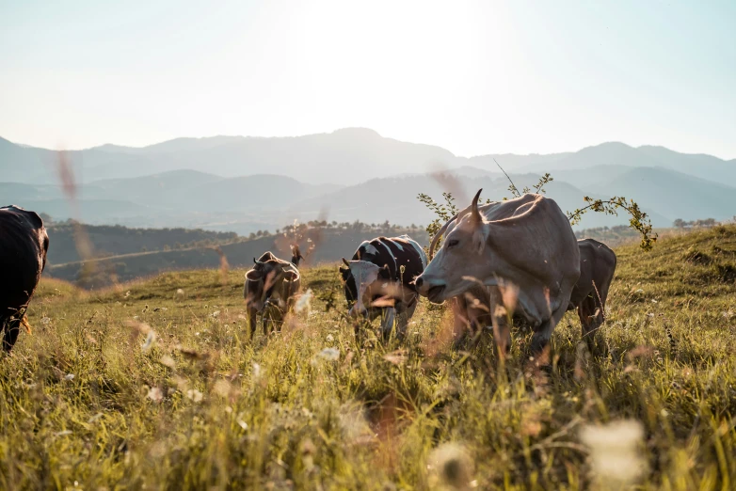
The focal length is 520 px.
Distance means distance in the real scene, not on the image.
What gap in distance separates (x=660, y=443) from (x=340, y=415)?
6.26ft

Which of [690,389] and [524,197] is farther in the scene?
[524,197]

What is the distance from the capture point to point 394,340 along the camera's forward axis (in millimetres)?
5965

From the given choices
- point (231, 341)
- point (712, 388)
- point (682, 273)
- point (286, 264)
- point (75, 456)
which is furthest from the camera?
point (682, 273)

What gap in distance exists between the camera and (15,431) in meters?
3.71

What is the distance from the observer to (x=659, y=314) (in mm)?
8984

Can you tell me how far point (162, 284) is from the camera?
2409 cm

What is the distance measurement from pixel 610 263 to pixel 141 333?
6.96m

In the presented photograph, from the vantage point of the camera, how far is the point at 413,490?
2793mm

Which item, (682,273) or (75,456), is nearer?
(75,456)

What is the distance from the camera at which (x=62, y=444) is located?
349 centimetres

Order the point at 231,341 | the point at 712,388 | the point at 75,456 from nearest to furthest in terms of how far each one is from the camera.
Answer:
the point at 75,456
the point at 712,388
the point at 231,341

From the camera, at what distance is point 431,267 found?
5.80 meters

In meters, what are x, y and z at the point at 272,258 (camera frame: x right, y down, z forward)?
(-1.87, 0.25, 10.18)

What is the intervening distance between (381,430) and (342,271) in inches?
165

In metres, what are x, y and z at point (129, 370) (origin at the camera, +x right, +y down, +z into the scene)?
(-2.59, 1.35, 5.65)

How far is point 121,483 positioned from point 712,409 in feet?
13.5

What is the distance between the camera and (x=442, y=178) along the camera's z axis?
9.59 m

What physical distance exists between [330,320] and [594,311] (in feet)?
14.0

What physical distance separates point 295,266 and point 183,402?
6.53m

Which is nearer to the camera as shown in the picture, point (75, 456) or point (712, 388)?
point (75, 456)

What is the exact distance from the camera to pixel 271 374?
14.6 ft

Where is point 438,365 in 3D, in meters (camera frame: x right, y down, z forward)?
(0.70, 1.19, 5.17)
